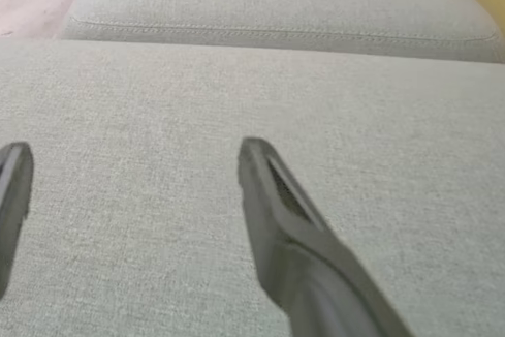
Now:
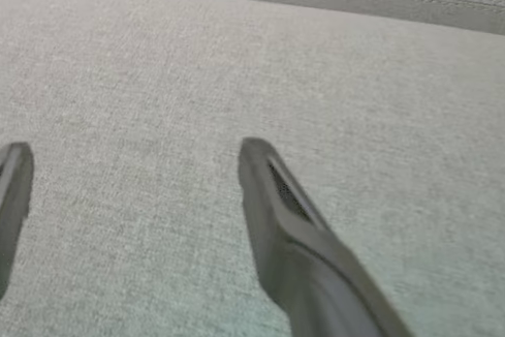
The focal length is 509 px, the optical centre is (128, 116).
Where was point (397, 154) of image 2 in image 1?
[268, 120]
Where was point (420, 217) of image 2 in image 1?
[277, 147]
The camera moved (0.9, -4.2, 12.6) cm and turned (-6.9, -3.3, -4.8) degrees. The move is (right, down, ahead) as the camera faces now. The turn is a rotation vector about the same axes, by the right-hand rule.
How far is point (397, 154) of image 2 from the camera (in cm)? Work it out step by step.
Same point in image 1: (268, 120)
Lens distortion: small
Without the rotation = (268, 120) rotated by (6.9, 3.3, 4.8) degrees = (303, 71)
Disparity in x = 303 - 397 = -94 px
Pixels from centre = 303 - 128 = 175 px
Depth = (focal length * move right - pixels from centre * move ahead) / disparity = (509 * 0.9 - 175 * 12.6) / (-94) = (458.1 - 2205) / (-94) = -1746.9 / (-94) = 18.6 cm
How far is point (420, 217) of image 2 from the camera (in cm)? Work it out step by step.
Same point in image 1: (277, 147)
Lens distortion: small
Without the rotation = (277, 147) rotated by (6.9, 3.3, 4.8) degrees = (309, 100)
Disparity in y = 100 - 217 = -117 px
Pixels from centre = 100 - 116 = -16 px
Depth = (focal length * move down - pixels from centre * move ahead) / disparity = (509 * (-4.2) - (-16) * 12.6) / (-117) = (-2137.8 - (-201.6)) / (-117) = -1936.2 / (-117) = 16.5 cm
